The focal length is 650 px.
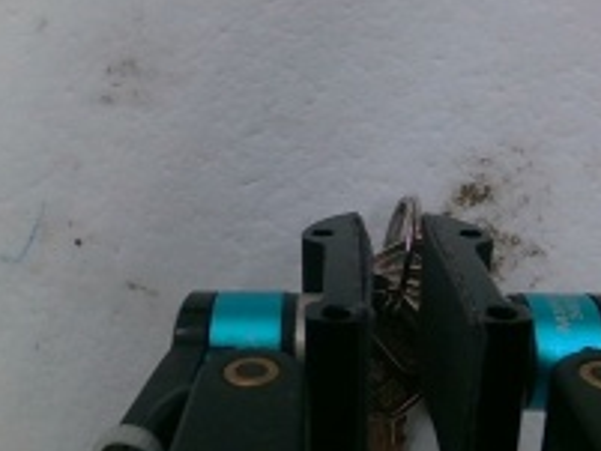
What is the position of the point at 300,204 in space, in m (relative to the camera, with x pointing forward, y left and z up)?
(0.123, 0.000, 0.004)

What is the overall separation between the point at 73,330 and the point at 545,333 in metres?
0.089

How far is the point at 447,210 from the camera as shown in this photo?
12.1 cm

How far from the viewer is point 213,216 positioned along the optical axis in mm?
124

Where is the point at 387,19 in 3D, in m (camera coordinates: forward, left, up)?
(0.122, -0.016, 0.039)

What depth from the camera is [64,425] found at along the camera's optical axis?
0.127 metres

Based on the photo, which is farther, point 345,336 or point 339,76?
point 339,76

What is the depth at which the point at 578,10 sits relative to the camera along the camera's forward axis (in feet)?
0.390

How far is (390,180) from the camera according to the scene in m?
0.122

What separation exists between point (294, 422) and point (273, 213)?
2.64 inches

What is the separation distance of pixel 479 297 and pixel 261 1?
0.246 feet

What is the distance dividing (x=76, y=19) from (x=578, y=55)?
0.095m

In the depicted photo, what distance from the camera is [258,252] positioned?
0.124m

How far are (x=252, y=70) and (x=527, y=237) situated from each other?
60 millimetres

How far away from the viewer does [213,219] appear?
124 millimetres

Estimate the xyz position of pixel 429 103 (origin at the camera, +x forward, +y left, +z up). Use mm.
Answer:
(121, -24, 23)

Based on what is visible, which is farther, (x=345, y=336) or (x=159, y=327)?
(x=159, y=327)

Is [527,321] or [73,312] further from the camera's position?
[73,312]

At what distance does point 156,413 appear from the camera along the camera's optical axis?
6.9 centimetres

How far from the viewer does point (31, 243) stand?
5.01 inches

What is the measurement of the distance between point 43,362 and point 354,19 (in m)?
0.089
